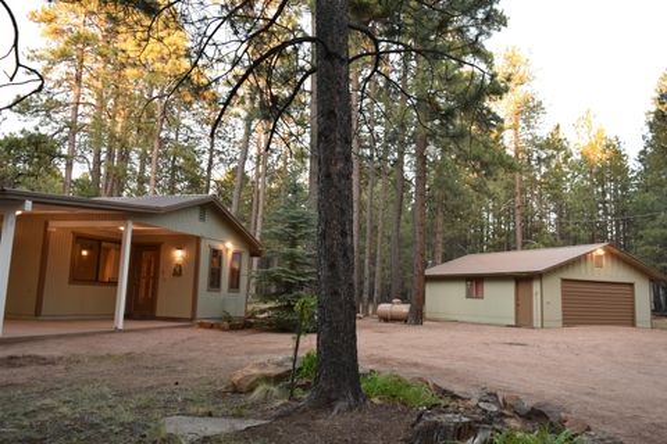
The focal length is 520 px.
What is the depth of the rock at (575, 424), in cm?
435.5
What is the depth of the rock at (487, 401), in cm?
465.6
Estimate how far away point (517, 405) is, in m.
4.83
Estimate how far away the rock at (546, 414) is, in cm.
459.4
